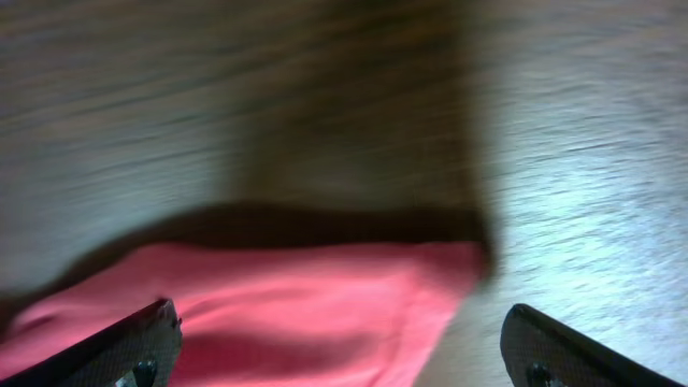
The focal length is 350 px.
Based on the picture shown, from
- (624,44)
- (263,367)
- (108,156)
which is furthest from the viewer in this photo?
(263,367)

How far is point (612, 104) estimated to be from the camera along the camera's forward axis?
0.235ft

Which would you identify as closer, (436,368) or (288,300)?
(288,300)

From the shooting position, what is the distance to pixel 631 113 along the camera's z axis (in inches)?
2.84

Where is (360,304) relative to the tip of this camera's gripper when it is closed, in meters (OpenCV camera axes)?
(0.006, -0.002, 0.008)

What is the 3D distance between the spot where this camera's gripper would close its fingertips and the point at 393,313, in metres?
0.019

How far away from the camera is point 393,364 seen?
11.8 centimetres

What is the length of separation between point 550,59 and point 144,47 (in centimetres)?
8.2

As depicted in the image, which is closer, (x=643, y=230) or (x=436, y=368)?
(x=643, y=230)

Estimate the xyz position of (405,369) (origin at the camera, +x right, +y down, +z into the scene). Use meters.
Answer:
(0.022, 0.061, 0.120)

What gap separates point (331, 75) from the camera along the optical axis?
0.236 feet

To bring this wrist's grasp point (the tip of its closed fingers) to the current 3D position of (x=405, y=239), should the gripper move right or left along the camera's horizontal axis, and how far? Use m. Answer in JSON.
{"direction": "right", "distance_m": 0.018}

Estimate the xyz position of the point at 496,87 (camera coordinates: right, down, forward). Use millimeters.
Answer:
(32, -21, 71)

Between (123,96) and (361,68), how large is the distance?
0.054 metres

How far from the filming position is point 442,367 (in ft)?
0.404

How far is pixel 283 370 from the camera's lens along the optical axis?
11.6cm

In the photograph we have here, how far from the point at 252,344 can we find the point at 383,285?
0.163 ft

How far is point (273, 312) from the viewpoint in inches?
4.17

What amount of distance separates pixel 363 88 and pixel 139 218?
71 mm

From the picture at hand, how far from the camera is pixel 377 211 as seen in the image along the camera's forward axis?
3.52 inches

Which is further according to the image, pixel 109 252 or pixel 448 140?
pixel 109 252

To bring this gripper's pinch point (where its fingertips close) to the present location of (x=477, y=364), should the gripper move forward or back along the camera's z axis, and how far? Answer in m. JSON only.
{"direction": "forward", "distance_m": 0.026}

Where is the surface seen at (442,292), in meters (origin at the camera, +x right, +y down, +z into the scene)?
(0.029, 0.029, 0.100)

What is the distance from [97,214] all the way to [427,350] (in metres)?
0.109

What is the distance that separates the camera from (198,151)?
8.4cm

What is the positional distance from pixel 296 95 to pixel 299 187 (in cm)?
2.3

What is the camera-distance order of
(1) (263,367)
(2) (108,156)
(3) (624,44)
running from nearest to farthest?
(3) (624,44) → (2) (108,156) → (1) (263,367)
